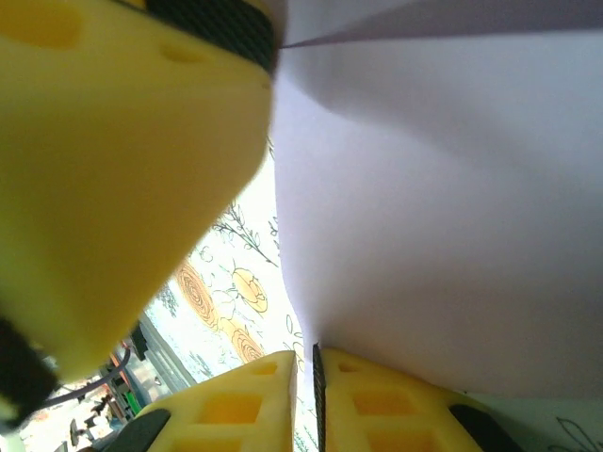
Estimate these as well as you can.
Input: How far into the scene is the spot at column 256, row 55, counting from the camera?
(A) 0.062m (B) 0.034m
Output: (A) 0.062m
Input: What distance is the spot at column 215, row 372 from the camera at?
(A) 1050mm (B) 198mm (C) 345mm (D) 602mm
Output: (B) 198mm
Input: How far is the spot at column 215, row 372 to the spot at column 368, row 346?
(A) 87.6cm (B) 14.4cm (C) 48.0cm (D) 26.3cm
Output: (B) 14.4cm
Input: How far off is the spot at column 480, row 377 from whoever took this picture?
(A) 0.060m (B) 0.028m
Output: (A) 0.060m
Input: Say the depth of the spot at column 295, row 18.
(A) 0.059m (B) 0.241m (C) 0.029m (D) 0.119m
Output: (A) 0.059m
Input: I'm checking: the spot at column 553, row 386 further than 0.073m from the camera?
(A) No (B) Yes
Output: (A) No
